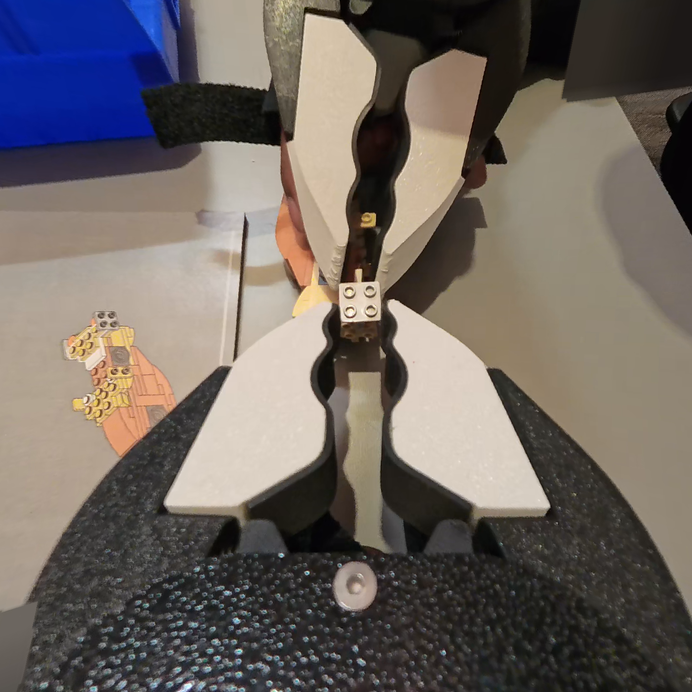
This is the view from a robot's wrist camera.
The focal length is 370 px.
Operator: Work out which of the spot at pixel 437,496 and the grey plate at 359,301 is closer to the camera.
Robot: The spot at pixel 437,496
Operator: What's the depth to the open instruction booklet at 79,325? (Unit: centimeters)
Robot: 17.9cm
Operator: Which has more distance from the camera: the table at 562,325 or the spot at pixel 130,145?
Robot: The spot at pixel 130,145
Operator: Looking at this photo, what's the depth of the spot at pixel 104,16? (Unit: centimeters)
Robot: 16.2cm
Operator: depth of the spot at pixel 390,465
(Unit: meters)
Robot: 0.071m
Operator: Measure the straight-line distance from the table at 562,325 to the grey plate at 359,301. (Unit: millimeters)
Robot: 119mm
